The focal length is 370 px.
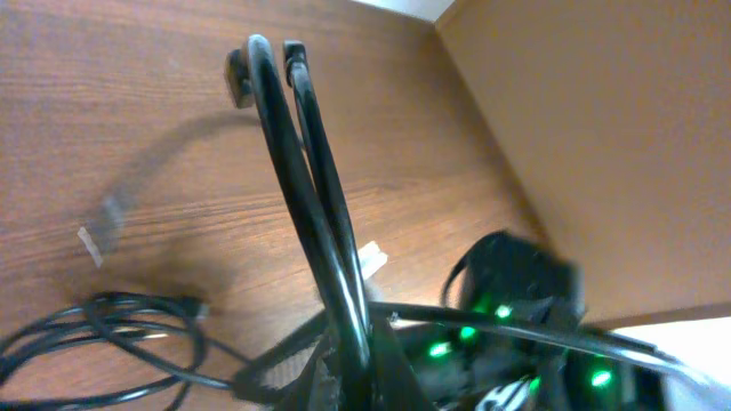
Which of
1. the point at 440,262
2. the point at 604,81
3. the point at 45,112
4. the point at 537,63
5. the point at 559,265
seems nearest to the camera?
the point at 559,265

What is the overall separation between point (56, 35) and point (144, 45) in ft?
0.268

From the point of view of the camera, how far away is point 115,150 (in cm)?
36.8

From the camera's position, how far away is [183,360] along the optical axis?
0.329m

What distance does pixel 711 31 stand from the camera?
2.032 ft

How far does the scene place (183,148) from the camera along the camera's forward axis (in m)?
0.412

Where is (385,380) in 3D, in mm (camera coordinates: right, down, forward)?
(3, 30, 63)

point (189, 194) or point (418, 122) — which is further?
point (418, 122)

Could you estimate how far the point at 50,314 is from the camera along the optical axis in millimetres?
289

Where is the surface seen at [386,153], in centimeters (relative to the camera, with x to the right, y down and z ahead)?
(3.3, -8.9, 62.4)

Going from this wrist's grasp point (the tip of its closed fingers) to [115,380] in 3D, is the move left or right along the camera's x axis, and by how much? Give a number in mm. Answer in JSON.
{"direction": "left", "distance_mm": 202}

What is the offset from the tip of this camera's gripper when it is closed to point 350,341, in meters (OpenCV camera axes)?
(-0.002, -0.006, -0.021)

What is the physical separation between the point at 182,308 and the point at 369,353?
0.330m

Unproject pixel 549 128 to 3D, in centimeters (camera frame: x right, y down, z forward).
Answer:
(40.6, -17.3, 81.8)

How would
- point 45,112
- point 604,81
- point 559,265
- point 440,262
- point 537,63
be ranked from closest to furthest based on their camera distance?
point 559,265 → point 45,112 → point 440,262 → point 604,81 → point 537,63

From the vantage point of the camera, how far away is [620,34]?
0.705 meters

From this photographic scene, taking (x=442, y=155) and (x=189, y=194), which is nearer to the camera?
(x=189, y=194)

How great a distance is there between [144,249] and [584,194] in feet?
2.644

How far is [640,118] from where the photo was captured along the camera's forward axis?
0.700 meters

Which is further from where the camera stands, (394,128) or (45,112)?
(394,128)

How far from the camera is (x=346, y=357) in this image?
0.233 feet

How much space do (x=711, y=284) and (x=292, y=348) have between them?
0.770 m

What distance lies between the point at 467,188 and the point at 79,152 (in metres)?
0.611

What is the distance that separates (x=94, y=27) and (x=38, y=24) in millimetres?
48

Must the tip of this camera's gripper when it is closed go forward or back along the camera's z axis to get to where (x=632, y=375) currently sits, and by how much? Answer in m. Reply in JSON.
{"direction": "forward", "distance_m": 0.146}

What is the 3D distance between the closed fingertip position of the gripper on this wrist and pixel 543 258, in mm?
189

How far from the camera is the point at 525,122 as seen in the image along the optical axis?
85.5cm
